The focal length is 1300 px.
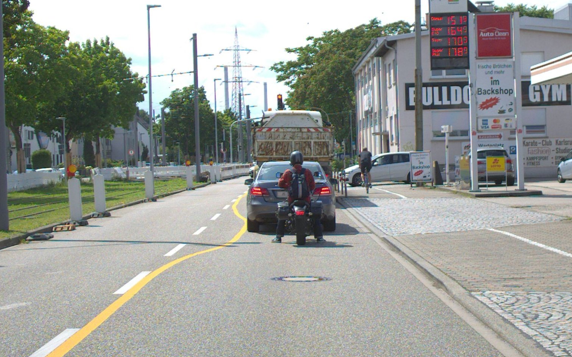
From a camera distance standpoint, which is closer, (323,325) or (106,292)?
(323,325)

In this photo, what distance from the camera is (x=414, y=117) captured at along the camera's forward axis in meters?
67.6

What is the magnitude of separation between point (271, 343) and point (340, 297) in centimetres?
368

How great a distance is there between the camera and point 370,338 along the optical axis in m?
10.9

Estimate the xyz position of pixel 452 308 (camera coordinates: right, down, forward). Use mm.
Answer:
(1674, 1295, 13025)

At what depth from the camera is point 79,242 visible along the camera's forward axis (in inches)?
1001

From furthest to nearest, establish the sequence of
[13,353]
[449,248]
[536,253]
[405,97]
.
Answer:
[405,97]
[449,248]
[536,253]
[13,353]

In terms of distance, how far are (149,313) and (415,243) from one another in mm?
9784

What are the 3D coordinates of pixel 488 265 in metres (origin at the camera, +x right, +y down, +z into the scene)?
(2.66, 1.14, 17.07)

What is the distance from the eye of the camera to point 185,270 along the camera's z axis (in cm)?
1763

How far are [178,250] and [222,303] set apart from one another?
8.45 metres

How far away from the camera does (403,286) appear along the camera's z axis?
15.3 m

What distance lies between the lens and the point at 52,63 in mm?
75411

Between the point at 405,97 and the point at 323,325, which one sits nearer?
the point at 323,325

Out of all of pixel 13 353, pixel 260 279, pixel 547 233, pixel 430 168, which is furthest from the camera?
pixel 430 168

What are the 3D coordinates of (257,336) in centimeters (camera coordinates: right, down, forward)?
(-24, 133, 1097)

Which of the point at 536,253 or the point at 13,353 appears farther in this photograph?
the point at 536,253

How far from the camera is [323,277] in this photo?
16.5 m

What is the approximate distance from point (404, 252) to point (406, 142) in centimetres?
5124

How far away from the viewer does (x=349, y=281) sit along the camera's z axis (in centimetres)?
1593

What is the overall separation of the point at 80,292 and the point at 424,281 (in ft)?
13.7

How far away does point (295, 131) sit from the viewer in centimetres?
3973

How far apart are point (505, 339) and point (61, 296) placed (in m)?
5.70
